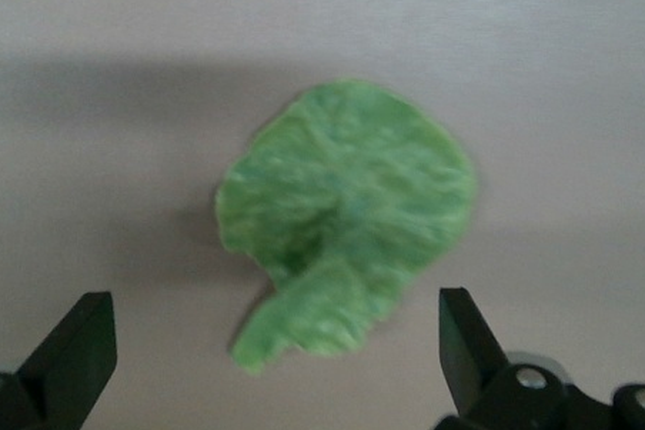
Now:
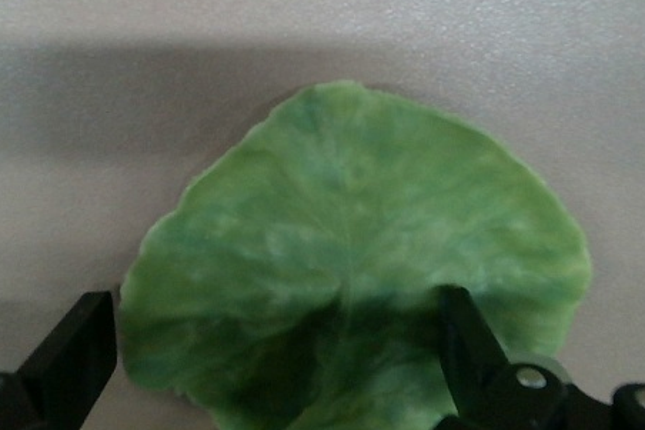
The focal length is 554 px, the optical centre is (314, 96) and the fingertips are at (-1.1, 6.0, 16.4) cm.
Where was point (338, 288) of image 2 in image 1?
[336, 198]
